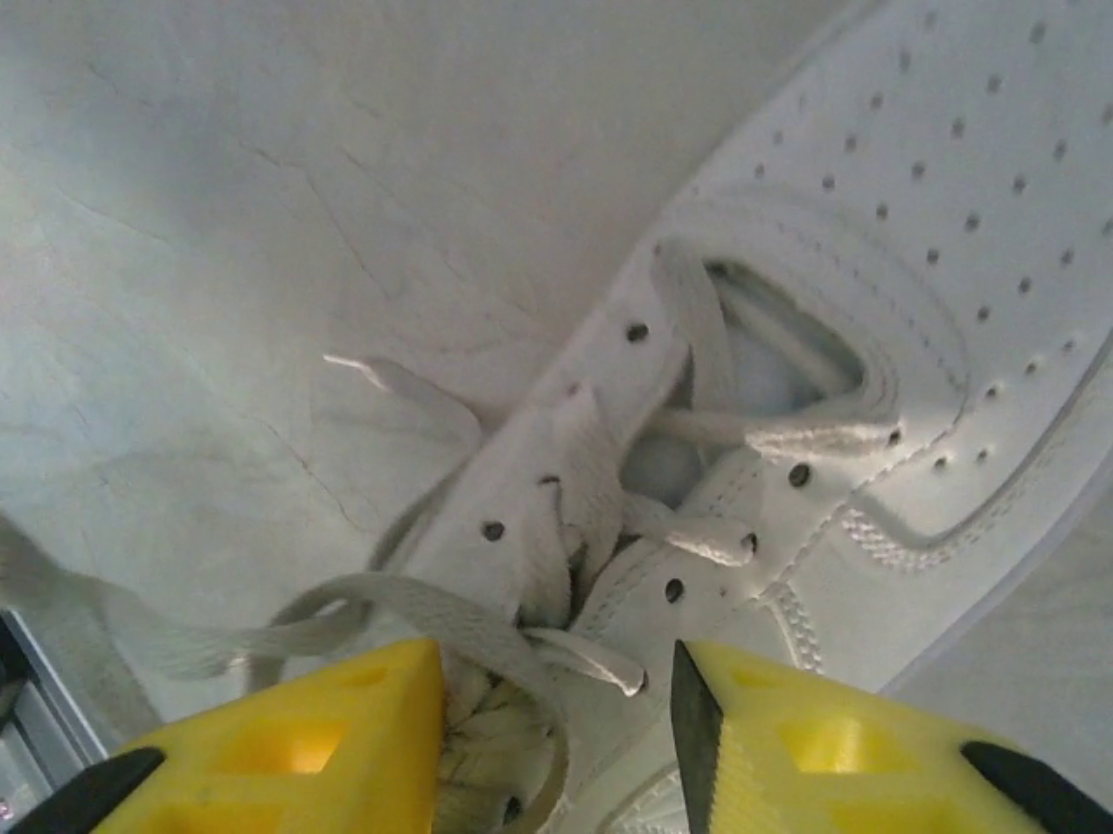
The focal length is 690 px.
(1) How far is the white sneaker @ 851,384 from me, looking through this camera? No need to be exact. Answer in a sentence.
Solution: It's 4 in away.
